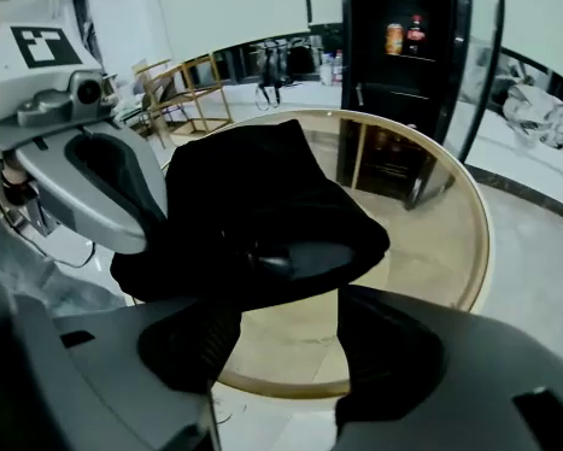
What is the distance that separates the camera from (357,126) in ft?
1.47

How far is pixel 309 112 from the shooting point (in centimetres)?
46.4

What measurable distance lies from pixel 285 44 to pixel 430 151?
4.378ft

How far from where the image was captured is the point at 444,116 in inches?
15.19

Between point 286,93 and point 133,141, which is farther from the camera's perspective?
point 286,93

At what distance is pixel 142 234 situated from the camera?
0.09m

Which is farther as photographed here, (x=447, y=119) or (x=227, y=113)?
(x=227, y=113)

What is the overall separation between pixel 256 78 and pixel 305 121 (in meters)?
1.39

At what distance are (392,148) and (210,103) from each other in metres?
1.53

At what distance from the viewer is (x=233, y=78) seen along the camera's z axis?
1376 millimetres

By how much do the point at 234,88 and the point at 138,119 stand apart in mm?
1374

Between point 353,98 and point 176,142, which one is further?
point 176,142

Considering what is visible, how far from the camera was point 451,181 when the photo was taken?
9.19 inches

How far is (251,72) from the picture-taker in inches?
53.87

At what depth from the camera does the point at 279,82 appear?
107.7 cm

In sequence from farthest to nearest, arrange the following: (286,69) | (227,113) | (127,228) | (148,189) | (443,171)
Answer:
(227,113)
(286,69)
(443,171)
(148,189)
(127,228)

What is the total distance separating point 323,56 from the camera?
2.649ft

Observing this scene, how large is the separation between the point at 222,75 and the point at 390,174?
1826 mm

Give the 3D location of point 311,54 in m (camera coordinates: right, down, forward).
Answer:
(0.207, -1.197, 0.942)

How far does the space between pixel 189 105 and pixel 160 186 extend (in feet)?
6.65

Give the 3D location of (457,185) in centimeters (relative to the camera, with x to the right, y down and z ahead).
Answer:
(28.5, -5.3, 21.8)

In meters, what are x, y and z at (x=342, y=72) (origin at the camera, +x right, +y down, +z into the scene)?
(0.218, -0.533, 0.487)

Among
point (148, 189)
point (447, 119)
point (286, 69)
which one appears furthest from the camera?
point (286, 69)
